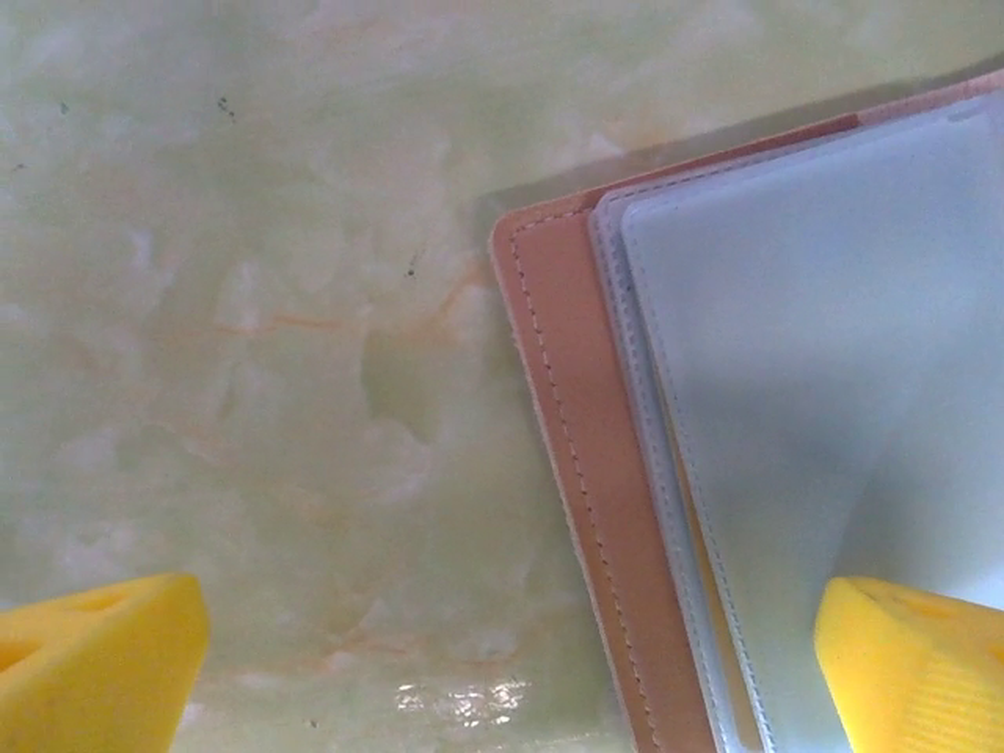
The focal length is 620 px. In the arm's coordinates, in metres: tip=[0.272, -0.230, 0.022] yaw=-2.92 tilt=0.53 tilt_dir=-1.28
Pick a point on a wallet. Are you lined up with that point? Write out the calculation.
Wallet: pixel (758, 325)
Where the gripper would land: (511, 553)
Offset right in the image ≈ 0.037 m
Offset up in the image ≈ 0.038 m
Image right, in the arm's axes = (cos(yaw), sin(yaw)) = (cos(-2.92), sin(-2.92)) = (-0.976, -0.220)
Image up, in the arm's axes = (-sin(yaw), cos(yaw)) = (0.220, -0.976)
Move = offset right · image right + offset up · image up = 0.037 · (-0.976, -0.220) + 0.038 · (0.220, -0.976) = (-0.028, -0.045) m
Target = tip + move = (0.272, -0.230) + (-0.028, -0.045) = (0.244, -0.275) m
Length of the move = √((-0.028)² + (-0.045)²) = 0.053 m
Lined up (within 0.02 m)? 0.053 ≥ 0.02, so no
